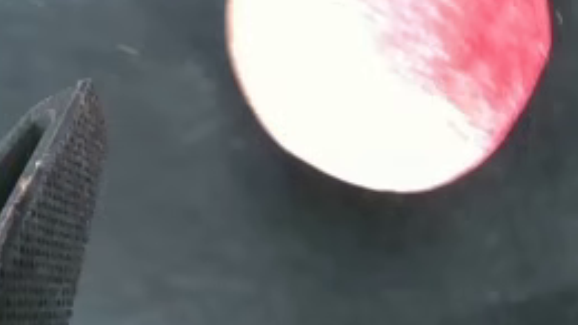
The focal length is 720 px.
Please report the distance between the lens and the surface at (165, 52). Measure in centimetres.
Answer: 19.1
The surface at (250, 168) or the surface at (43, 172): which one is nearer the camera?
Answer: surface at (43, 172)
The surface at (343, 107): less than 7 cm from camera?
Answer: no
